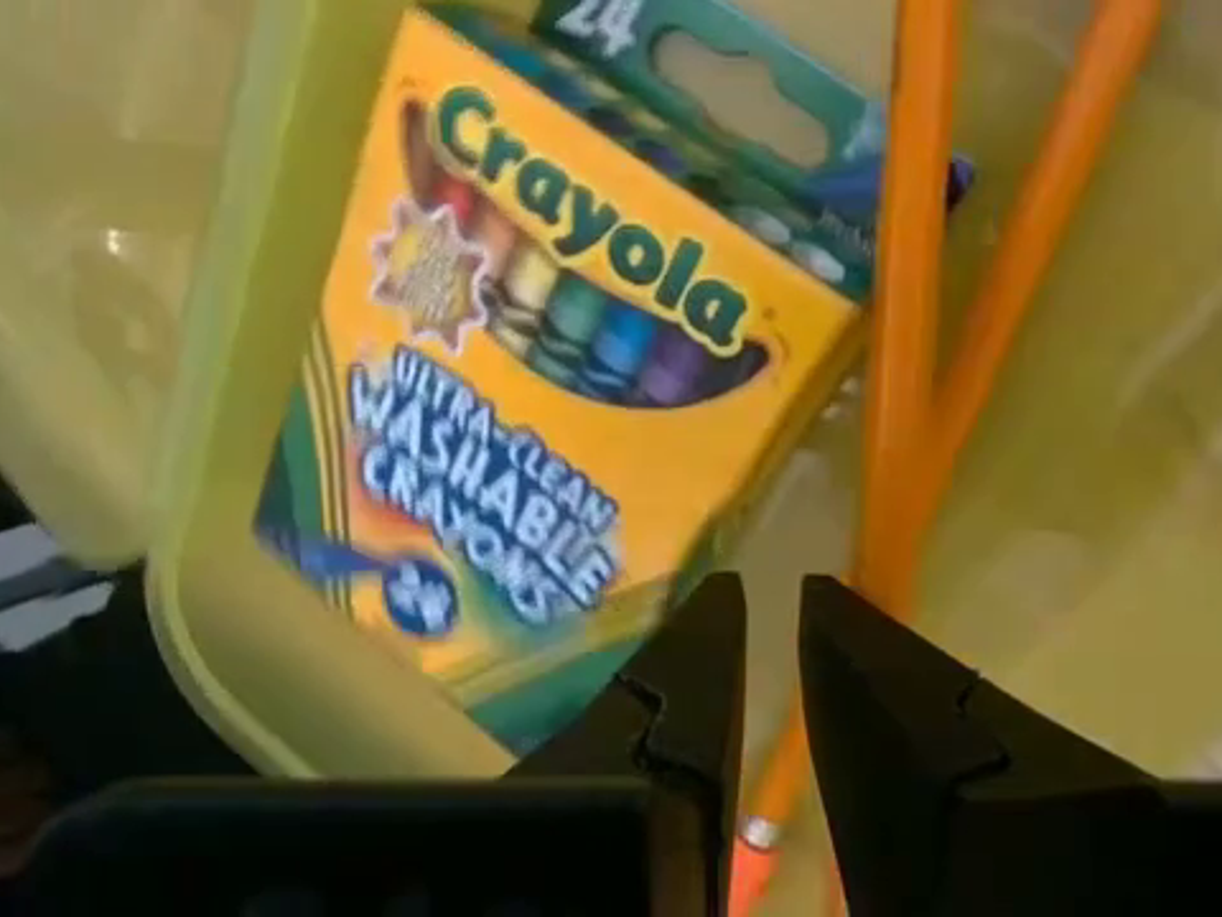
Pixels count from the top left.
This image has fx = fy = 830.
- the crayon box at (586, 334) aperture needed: 7.2 centimetres
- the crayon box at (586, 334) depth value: 11.1 centimetres
